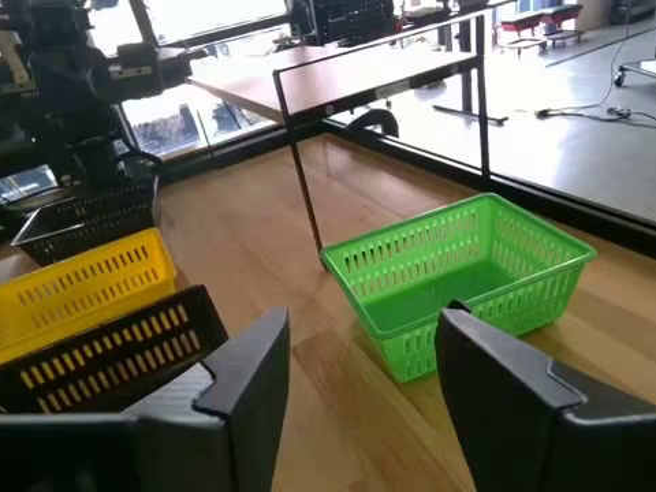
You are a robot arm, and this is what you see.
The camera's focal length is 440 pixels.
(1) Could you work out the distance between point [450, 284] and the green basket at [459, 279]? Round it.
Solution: Just about 1 centimeter.
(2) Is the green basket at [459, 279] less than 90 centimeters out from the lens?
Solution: Yep.
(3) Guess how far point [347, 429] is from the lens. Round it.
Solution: Maybe 27 centimeters.
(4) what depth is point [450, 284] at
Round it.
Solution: It's 37 centimeters away.
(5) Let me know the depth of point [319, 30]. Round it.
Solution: Around 240 centimeters.
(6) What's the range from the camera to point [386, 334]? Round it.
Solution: Its depth is about 26 centimeters.
